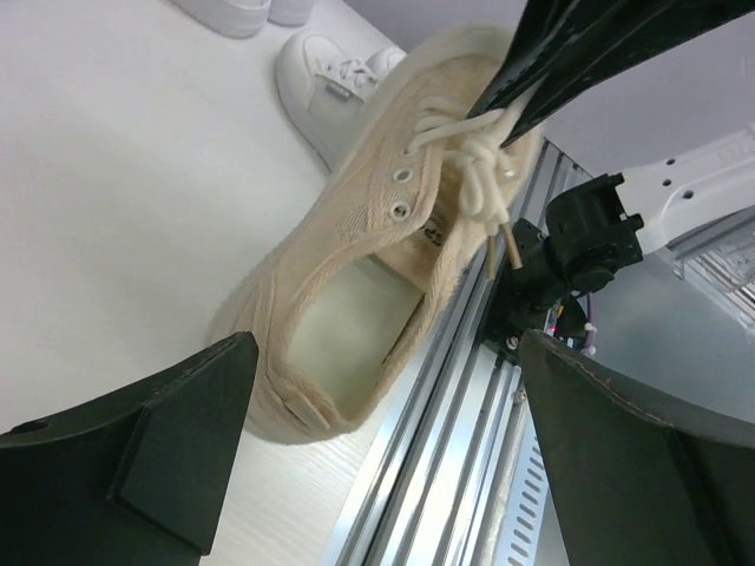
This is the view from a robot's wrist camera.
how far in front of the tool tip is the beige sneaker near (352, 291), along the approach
4cm
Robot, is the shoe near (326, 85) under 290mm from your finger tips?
no
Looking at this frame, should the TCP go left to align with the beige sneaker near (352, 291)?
yes
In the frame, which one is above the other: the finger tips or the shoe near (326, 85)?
the shoe near (326, 85)
